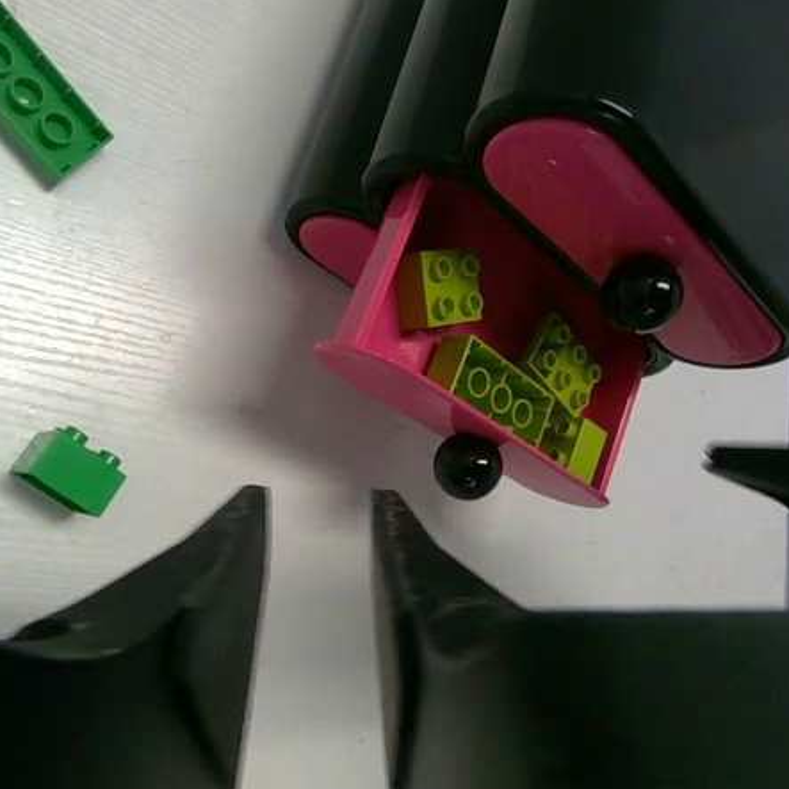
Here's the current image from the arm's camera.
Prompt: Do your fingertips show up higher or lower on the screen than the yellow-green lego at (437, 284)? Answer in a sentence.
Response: In the frame, the fingertips appear lower than the yellow-green lego at (437, 284).

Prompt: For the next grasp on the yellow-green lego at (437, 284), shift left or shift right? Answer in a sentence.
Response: Aligning the TCP with the yellow-green lego at (437, 284) requires a shift to the right.

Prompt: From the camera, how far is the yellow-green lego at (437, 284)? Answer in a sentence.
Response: In camera coordinates, the yellow-green lego at (437, 284) has a depth of 29.4 centimeters.

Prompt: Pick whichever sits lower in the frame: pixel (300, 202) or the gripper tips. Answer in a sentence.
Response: The gripper tips are lower in the frame.

